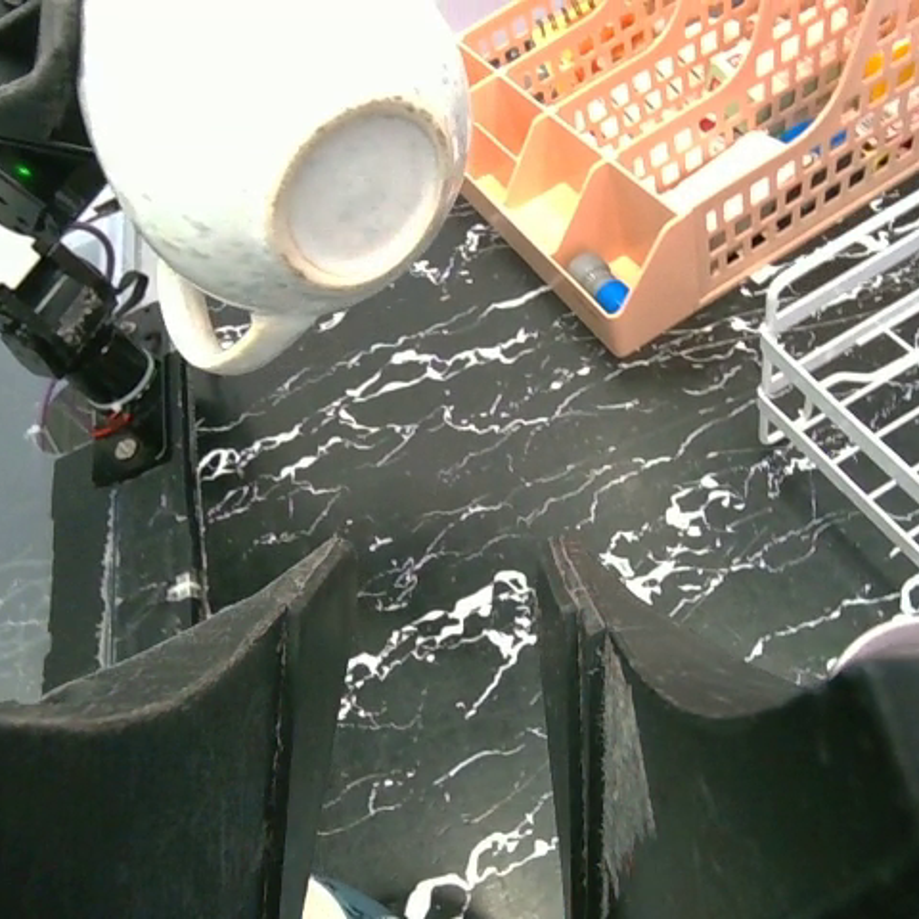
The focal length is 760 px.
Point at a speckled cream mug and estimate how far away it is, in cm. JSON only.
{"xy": [280, 142], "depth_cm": 16.5}
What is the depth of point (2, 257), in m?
0.52
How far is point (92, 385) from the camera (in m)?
0.62
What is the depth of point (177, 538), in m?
0.56
